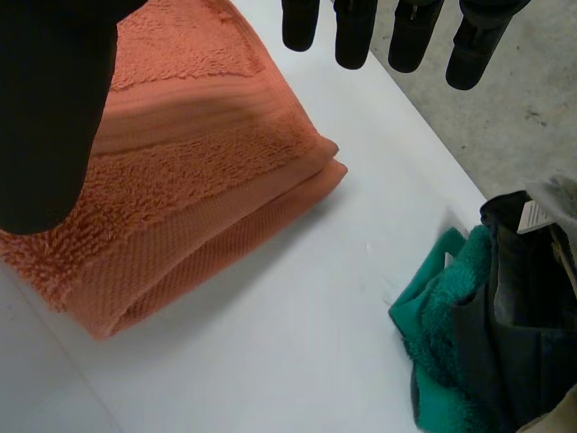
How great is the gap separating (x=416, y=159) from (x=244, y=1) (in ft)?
0.77

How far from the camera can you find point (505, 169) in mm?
553

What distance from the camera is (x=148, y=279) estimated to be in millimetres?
125

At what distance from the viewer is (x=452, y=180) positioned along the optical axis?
487 mm

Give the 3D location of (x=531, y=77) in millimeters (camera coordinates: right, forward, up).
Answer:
(310, 500, 178)

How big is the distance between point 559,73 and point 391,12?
227mm

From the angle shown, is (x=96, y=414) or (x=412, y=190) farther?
(x=412, y=190)

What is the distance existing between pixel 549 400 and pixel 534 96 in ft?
1.52

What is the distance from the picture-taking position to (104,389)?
11.5cm

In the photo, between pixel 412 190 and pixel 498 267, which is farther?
pixel 412 190

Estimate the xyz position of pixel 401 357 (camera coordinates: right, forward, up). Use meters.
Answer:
(0.061, 0.216, -0.076)

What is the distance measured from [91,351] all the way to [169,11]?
18.6 centimetres

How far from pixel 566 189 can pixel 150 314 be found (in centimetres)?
24.2

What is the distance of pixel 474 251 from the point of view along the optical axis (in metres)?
0.27

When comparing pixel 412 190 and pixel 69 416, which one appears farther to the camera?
pixel 412 190

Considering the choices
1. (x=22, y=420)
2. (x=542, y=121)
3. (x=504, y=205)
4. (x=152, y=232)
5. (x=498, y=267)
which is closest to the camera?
(x=22, y=420)

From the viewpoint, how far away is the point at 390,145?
1.288ft

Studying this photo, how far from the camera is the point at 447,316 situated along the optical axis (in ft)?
0.65

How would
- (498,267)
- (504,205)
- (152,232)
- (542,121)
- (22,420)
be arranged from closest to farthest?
(22,420), (152,232), (498,267), (504,205), (542,121)

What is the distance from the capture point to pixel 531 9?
0.47 meters

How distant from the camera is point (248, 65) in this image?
0.24 metres

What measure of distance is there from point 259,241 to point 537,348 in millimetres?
125

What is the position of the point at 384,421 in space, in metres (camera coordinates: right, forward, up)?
(0.044, 0.184, -0.095)
